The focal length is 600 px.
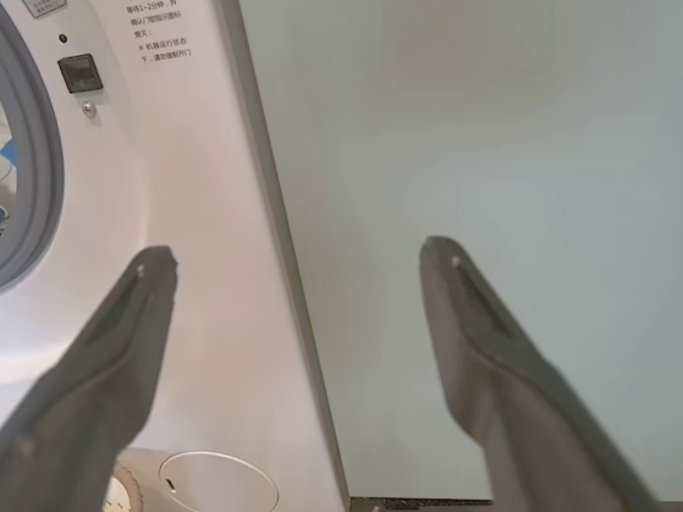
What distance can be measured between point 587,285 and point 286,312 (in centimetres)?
18.9

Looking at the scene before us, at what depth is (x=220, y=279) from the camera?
15.46 inches

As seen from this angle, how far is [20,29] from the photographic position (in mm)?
310

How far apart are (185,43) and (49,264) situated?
22.2 cm

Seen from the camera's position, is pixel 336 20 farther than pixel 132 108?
No

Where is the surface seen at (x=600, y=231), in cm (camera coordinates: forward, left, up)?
(34.9, -14.6, 1.4)

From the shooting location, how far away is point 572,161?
322mm

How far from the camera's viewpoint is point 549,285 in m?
0.38

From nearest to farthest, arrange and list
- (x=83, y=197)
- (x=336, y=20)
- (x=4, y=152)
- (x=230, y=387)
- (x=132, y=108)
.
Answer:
(x=336, y=20)
(x=132, y=108)
(x=83, y=197)
(x=230, y=387)
(x=4, y=152)

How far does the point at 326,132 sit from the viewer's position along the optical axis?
1.055 feet

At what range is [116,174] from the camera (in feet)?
1.20

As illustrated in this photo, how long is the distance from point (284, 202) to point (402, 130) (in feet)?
0.27

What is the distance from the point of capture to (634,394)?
428 mm

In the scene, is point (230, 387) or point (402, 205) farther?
point (230, 387)

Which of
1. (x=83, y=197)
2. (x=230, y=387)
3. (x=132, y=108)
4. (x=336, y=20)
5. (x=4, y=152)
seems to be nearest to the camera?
(x=336, y=20)

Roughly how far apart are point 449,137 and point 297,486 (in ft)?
1.16

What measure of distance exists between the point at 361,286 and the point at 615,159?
6.49 inches

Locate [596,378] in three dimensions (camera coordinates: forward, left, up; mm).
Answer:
(421, -169, -81)

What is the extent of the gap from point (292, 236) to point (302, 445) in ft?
0.68

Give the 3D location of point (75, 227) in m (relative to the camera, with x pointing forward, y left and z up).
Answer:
(0.401, 0.186, 0.019)

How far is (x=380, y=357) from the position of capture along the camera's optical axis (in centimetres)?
42.5

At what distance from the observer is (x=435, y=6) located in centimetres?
27.6

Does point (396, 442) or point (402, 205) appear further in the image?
point (396, 442)
